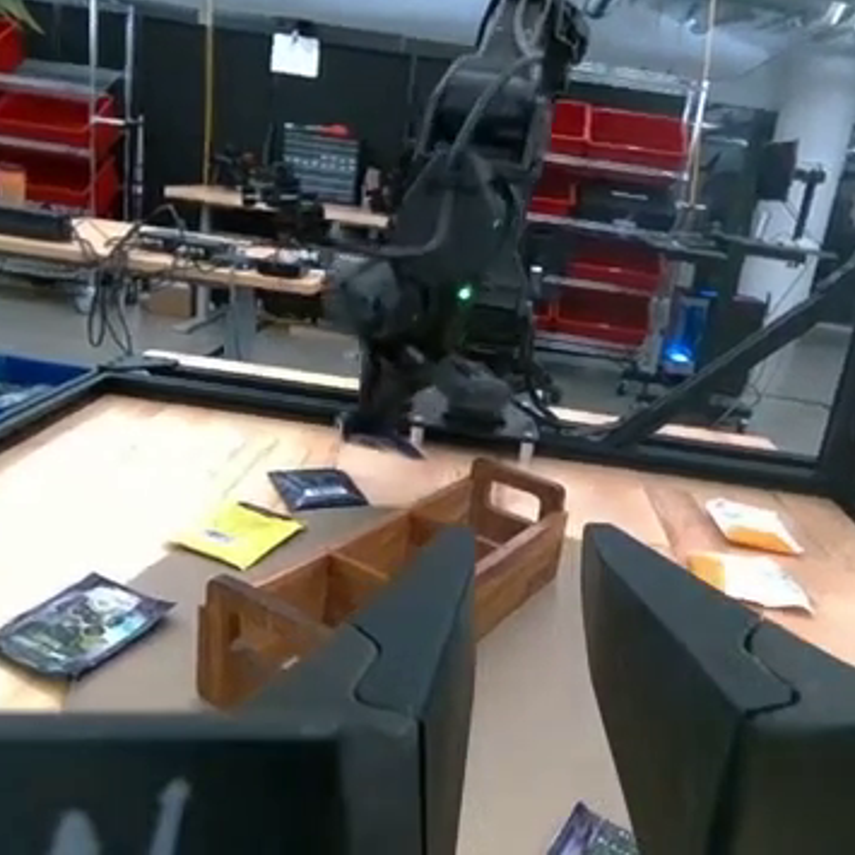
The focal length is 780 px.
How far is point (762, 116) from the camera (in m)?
4.266
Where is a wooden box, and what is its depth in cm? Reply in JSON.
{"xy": [270, 622], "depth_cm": 33.5}
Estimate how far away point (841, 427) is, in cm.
74.6
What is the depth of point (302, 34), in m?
4.383
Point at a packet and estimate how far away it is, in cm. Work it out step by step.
Pixel: (752, 528)
Edges: (711, 516), (793, 537)
Size in the image = √((793 − 711)² + (537 − 516)²) = 85 px
Physical size ≈ 7.0 cm
Distance = focal length × physical size / size in the image = 780 × 7.0 / 85 = 64.2 cm
